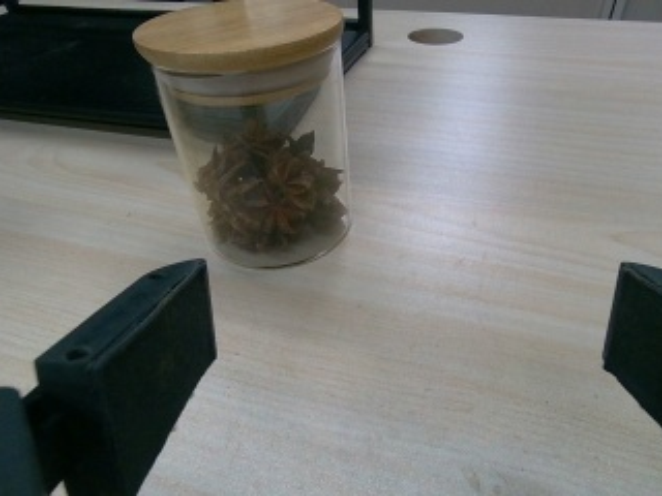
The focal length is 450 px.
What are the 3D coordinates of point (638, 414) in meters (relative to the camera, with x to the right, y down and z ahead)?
(0.090, 0.049, 0.125)

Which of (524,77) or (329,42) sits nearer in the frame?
(329,42)

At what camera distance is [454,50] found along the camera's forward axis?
1.203 ft

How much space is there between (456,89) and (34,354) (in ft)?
0.915

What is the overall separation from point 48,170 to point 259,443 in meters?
0.211

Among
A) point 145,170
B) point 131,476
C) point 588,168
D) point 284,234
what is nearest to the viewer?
point 131,476

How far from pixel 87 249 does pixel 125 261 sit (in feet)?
0.072

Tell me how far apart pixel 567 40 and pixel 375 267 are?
0.326 metres

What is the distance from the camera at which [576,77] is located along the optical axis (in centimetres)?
30.9

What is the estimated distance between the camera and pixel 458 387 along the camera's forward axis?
13.7 cm

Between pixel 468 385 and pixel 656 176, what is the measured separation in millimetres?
161

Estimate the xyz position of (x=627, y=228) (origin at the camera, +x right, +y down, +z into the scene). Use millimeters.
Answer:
(129, -9, 185)

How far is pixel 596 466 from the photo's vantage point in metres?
0.116

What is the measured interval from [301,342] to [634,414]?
0.105 metres

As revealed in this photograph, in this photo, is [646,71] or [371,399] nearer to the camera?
[371,399]

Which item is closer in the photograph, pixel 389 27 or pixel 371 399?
pixel 371 399

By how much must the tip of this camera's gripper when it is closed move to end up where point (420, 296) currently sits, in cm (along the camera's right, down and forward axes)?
(1.6, 1.2, 5.5)

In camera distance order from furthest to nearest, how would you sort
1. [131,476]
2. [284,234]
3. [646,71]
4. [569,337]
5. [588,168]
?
1. [646,71]
2. [588,168]
3. [284,234]
4. [569,337]
5. [131,476]

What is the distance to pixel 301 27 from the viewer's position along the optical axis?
14.0cm

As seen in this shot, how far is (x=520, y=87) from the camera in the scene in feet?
0.988

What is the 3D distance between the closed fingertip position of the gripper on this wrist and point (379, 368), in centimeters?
4.7

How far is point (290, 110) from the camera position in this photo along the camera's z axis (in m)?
0.145

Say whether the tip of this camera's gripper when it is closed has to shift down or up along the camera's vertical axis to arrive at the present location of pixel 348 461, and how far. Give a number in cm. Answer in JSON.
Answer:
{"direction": "down", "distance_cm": 5.2}

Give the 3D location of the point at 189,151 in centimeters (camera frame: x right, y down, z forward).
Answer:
(-4.9, -3.4, 16.1)

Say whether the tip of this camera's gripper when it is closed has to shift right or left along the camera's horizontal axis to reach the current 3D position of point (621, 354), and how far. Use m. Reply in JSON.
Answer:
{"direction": "right", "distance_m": 0.040}

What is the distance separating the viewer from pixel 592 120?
259mm

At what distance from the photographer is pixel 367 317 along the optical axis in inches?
6.36
